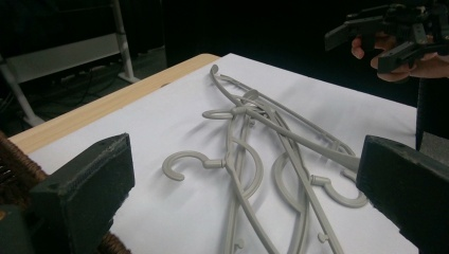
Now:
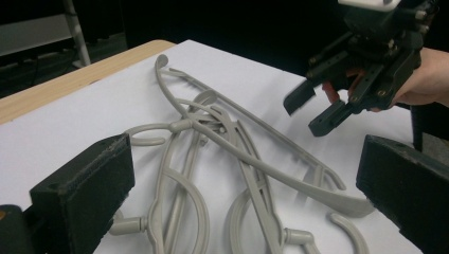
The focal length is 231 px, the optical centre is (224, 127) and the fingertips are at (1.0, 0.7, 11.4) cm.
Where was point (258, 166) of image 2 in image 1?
[294, 138]
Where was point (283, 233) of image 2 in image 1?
[310, 178]
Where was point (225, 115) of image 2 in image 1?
[266, 107]
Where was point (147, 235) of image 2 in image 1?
[226, 169]
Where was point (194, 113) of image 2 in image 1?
[244, 105]
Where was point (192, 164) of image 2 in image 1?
[246, 136]
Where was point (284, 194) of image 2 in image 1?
[310, 157]
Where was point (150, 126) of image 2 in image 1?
[218, 110]
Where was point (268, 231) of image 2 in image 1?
[300, 174]
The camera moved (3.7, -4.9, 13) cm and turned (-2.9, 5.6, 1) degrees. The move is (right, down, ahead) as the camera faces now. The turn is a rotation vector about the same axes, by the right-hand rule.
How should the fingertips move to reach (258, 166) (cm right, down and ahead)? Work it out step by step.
Same point in image 1: (294, 138)
Lens distortion: small
Corrected for the turn = (294, 138) rotated by (2.9, -5.6, -1) degrees = (270, 125)
Shift in y = 125 − 166 = -41 px
Pixels from centre = 125 − 127 = -2 px
Depth = (focal length × move down − pixels from centre × move ahead) ÷ shift = (231 × (-4.9) − (-2) × 13) ÷ (-41) = (-1131.9 − (-26)) ÷ (-41) = -1105.9 ÷ (-41) = 27.0 cm
Right of the camera = (x − centre x) × depth ÷ focal length = (258 − 224) × 27.0 ÷ 231 = 4.0 cm
Down from the camera = (y − centre y) × depth ÷ focal length = (166 − 127) × 27.0 ÷ 231 = 4.6 cm
From the fingertips = (right, down, depth) − fingertips = (4.0, 4.6, 27.0) − (1.0, 0.7, 11.4) = (3.0, 3.9, 15.6) cm
Would the fingertips close on that exact spot? no
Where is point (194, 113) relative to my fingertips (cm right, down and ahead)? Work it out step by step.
Same point in image 1: (244, 105)
Lens distortion: small
Corrected for the turn = (244, 105) rotated by (2.9, -5.6, -1) degrees = (221, 93)
Shift in x = 221 − 194 = 27 px
Pixels from centre = 221 − 224 = -3 px
Depth = (focal length × move right − pixels from centre × move ahead) ÷ shift = (231 × 3.7 − (-3) × 13) ÷ 27 = (854.7 − (-39)) ÷ 27 = 893.7 ÷ 27 = 33.1 cm
Right of the camera = (x − centre x) × depth ÷ focal length = (194 − 224) × 33.1 ÷ 231 = -4.3 cm
Down from the camera = (y − centre y) × depth ÷ focal length = (113 − 127) × 33.1 ÷ 231 = -2.0 cm
From the fingertips = (right, down, depth) − fingertips = (-4.3, -2.0, 33.1) − (1.0, 0.7, 11.4) = (-5.3, -2.7, 21.7) cm
Would the fingertips close on that exact spot? no
